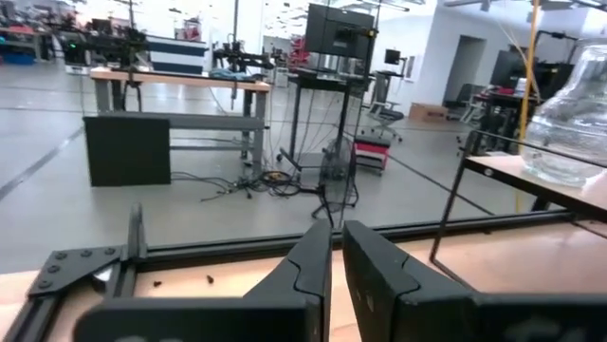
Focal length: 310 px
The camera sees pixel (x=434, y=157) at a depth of 3.95 metres.
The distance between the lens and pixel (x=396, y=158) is 3.72 metres.
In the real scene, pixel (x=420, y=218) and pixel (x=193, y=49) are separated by 2.08 metres, point to point.
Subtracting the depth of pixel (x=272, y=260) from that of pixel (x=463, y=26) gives 4.46 metres.
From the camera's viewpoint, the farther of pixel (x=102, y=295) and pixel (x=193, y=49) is pixel (x=193, y=49).
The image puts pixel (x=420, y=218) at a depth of 2.32 metres.
